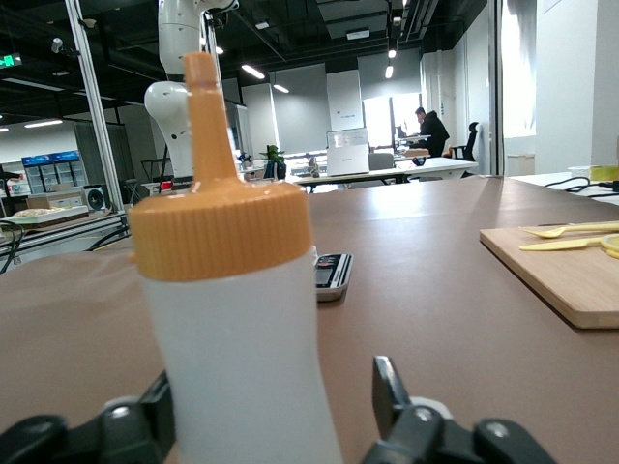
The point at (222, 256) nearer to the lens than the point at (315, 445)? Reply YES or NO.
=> YES
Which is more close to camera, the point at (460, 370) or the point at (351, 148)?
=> point at (460, 370)
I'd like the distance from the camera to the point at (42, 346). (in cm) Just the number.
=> 39.4
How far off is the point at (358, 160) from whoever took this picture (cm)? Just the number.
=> 291.5
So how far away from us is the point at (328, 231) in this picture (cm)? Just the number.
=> 82.1
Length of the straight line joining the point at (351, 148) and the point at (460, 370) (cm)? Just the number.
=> 275.6
